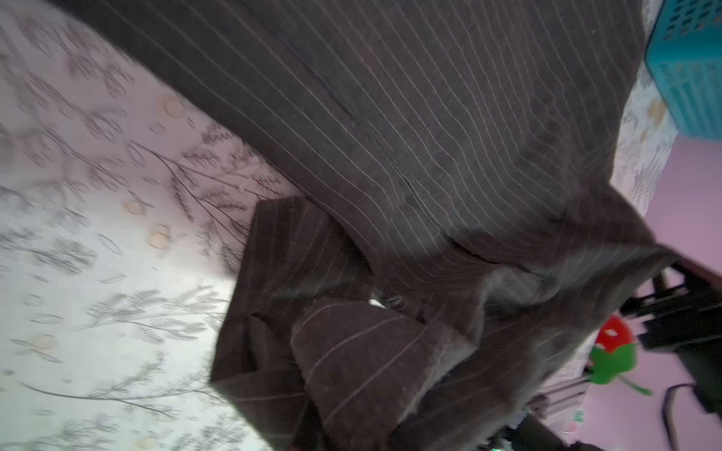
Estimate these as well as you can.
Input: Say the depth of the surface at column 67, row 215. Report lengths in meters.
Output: The range from the camera to the surface at column 67, row 215 is 0.127 metres.
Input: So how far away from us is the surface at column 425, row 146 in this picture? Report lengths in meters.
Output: Looking through the camera, the surface at column 425, row 146 is about 0.207 metres away.
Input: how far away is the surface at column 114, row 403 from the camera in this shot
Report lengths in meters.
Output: The camera depth at the surface at column 114, row 403 is 0.155 metres.
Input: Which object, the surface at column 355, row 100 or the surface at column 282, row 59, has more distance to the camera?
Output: Checking the surface at column 355, row 100 against the surface at column 282, row 59, the farther from the camera turns out to be the surface at column 355, row 100.
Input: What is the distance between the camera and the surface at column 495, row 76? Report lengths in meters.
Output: The estimated depth of the surface at column 495, row 76 from the camera is 0.228 metres.
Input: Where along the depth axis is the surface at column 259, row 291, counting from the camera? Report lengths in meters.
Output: The camera is separated from the surface at column 259, row 291 by 0.165 metres.
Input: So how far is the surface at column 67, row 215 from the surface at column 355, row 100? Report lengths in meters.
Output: The distance from the surface at column 67, row 215 to the surface at column 355, row 100 is 0.172 metres.
